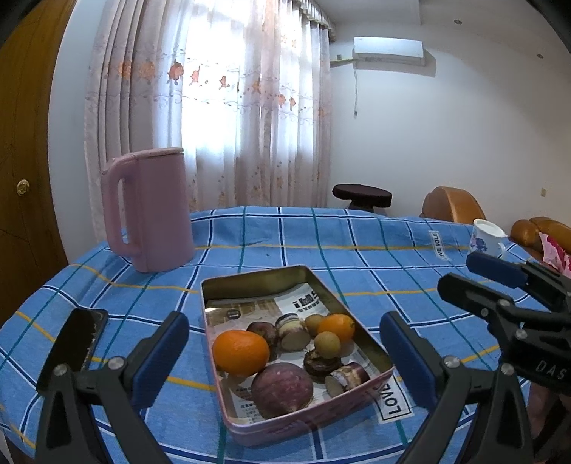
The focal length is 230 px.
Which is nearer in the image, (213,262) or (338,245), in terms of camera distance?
(213,262)

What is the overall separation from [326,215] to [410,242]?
8.45 inches

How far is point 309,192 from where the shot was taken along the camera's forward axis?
7.473ft

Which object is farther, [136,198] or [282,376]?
[136,198]

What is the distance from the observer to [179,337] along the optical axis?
0.297 ft

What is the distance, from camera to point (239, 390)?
0.178 m

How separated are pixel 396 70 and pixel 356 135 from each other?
1.003 meters

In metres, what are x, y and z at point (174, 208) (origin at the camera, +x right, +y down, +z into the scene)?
(-0.194, -0.044, 0.372)

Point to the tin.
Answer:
(381, 352)

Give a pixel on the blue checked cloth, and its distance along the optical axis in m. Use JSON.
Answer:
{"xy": [365, 254], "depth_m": 0.464}

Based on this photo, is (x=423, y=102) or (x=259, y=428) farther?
(x=423, y=102)

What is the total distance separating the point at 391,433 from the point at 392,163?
2644 millimetres

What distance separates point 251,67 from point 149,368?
63.75 inches

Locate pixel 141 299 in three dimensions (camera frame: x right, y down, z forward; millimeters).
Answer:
(-216, 98, 287)

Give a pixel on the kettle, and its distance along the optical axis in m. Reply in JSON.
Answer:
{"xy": [150, 212], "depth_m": 0.340}

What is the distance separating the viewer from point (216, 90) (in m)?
1.097

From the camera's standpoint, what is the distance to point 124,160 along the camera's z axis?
0.276m

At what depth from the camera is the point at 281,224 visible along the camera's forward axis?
0.502 meters

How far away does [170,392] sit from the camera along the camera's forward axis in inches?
6.39

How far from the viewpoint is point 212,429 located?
0.135 metres

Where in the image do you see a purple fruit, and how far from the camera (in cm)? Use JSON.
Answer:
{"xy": [282, 390], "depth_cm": 14.3}
